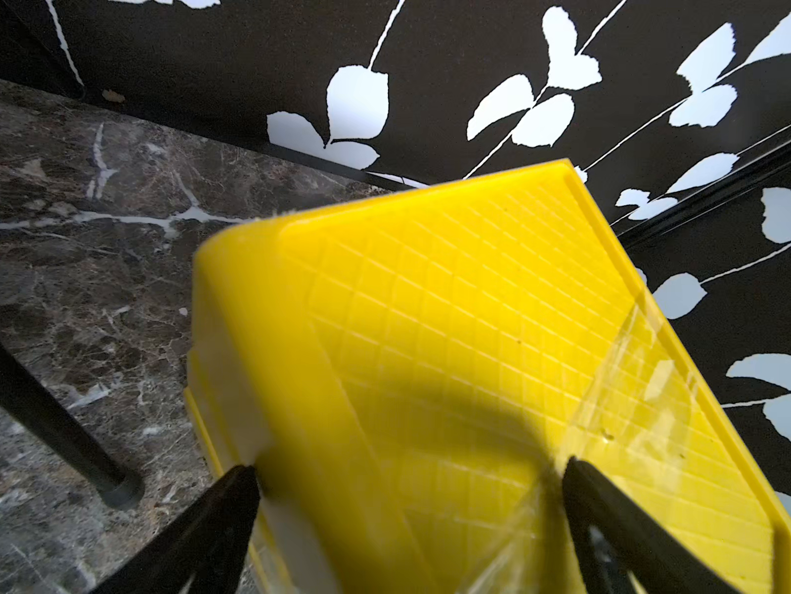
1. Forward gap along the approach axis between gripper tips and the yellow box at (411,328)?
About 0.015 metres along the axis.
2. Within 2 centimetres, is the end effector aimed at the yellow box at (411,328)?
no
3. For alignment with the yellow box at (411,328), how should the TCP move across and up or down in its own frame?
It's 0.002 metres right and 0.038 metres up.
